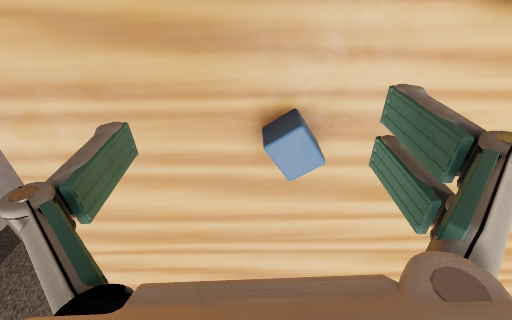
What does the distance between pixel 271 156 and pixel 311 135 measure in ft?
0.172

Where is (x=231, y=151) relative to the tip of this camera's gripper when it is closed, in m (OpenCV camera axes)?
(-0.032, 0.002, 0.214)

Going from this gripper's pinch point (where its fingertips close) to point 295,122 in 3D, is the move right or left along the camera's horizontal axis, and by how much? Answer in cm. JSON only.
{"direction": "right", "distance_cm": 4.3}

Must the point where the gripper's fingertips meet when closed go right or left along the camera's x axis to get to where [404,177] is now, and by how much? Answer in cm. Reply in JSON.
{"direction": "right", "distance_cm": 6.1}

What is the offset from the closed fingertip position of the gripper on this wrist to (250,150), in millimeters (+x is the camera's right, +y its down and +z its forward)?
(-7, 1, 214)

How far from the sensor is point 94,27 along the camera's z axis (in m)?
0.258

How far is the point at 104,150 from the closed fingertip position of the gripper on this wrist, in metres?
0.066

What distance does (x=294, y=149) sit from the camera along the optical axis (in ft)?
0.936

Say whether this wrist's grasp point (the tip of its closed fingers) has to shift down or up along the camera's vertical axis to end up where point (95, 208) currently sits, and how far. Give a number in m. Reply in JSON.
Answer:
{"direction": "down", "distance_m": 0.031}

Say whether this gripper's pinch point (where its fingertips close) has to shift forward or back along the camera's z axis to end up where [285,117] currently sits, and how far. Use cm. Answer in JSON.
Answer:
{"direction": "forward", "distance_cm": 17.4}

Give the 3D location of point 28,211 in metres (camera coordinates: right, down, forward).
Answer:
(-0.067, 0.015, 0.077)

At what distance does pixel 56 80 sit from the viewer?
287 millimetres

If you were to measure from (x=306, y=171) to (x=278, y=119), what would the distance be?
70mm

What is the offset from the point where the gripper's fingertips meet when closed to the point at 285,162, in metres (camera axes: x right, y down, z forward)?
(0.033, 0.016, 0.165)

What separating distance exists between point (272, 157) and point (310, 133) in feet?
0.172

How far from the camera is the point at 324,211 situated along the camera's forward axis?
16.20 inches

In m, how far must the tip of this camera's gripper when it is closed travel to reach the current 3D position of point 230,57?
0.178

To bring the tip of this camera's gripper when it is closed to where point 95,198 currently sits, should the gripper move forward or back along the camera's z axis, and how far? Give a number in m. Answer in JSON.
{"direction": "back", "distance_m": 0.031}

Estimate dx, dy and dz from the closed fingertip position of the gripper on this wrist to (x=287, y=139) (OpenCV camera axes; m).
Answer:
(0.034, -0.009, 0.148)

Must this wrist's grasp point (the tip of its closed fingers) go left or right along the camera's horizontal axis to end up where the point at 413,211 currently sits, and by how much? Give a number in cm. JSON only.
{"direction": "right", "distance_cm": 6.2}
